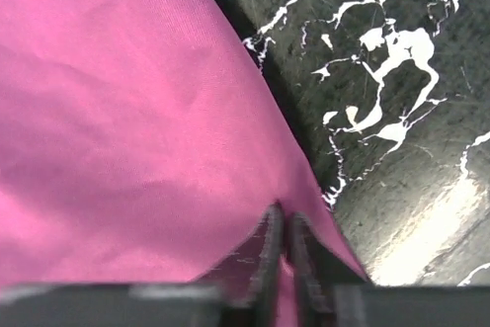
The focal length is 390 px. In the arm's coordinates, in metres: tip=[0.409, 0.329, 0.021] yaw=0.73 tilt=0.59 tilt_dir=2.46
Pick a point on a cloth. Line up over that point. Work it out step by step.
Cloth: at (132, 145)
Going straight down, the gripper lands at: (285, 215)
Error right in the image ≈ -0.058 m
Error up in the image ≈ 0.028 m
Image right, in the arm's axes = (cos(yaw), sin(yaw)) = (cos(0.73), sin(0.73)) = (0.745, 0.667)
Image up, in the arm's axes = (-sin(yaw), cos(yaw)) = (-0.667, 0.745)
Move = error right × image right + error up × image up = -0.058 × (0.745, 0.667) + 0.028 × (-0.667, 0.745) = (-0.062, -0.018) m
New position = tip + move = (0.409, 0.329) + (-0.062, -0.018) = (0.347, 0.311) m
Distance to move = √((-0.062)² + (-0.018)²) = 0.065 m
Already lined up (within 0.02 m)? 0.065 ≥ 0.02, so no
